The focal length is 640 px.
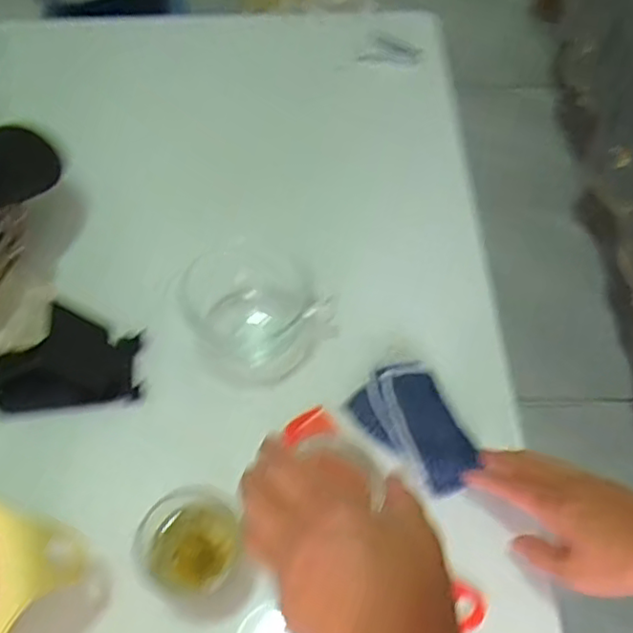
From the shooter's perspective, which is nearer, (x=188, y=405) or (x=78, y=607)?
(x=78, y=607)

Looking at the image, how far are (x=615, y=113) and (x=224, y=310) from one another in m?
0.963

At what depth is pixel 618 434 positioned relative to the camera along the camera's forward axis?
1076mm

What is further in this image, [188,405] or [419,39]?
[419,39]

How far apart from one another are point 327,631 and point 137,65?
75.8 cm

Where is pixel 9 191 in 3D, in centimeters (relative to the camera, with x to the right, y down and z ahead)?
(-27.4, -11.1, 57.1)

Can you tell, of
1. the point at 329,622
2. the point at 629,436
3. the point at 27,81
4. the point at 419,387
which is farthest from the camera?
the point at 629,436

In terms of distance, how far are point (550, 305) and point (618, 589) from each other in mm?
984

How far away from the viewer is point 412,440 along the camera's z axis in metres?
0.527

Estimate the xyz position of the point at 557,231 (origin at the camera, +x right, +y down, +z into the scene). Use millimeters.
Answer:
(492, -172, 1302)

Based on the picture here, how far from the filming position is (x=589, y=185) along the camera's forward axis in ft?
4.273

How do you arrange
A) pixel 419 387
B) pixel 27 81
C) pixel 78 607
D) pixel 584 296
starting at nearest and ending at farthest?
pixel 78 607 → pixel 419 387 → pixel 27 81 → pixel 584 296

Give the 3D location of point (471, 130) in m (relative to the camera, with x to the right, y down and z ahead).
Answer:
(0.347, -0.415, 1.428)

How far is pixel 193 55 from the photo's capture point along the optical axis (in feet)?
2.683

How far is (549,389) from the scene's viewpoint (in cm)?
109.9

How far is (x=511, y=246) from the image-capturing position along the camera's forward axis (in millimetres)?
1288

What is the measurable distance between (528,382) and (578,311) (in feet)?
1.063

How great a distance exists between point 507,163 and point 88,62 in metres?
0.948

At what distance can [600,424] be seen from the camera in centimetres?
108.1

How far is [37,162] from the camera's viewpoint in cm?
60.0

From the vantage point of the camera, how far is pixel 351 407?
22.16 inches

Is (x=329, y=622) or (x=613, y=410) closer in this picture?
(x=329, y=622)

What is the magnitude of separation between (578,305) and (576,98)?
41.6 cm
